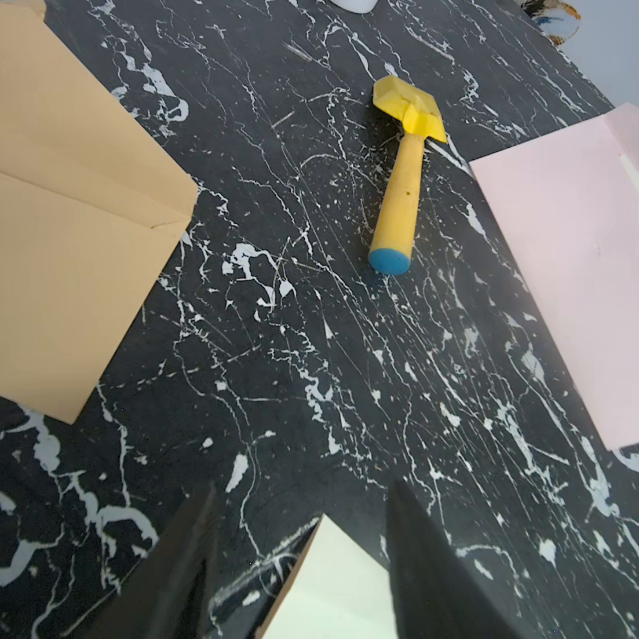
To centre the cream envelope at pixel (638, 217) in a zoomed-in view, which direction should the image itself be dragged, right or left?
Left.
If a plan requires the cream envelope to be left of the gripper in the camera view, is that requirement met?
No.
